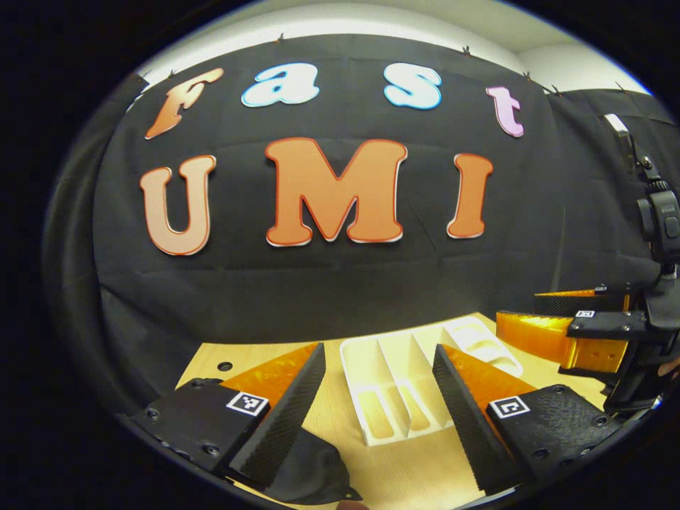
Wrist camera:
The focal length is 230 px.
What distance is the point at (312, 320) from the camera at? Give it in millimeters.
Measured from the camera, the point at (312, 320) is 701 mm away.
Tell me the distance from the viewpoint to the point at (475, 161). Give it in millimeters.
The point at (475, 161) lies at roughly 561 mm from the camera.
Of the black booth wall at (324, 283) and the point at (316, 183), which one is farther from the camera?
As for the point at (316, 183) and the black booth wall at (324, 283), the farther away is the black booth wall at (324, 283).
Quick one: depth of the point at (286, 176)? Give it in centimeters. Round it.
From where the picture was taken, the point at (286, 176) is about 54 cm away.
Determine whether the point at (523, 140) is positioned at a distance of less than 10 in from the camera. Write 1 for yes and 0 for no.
0
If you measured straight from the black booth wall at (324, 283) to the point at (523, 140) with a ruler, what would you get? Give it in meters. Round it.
distance from the black booth wall at (324, 283) to the point at (523, 140) is roughly 0.91 m
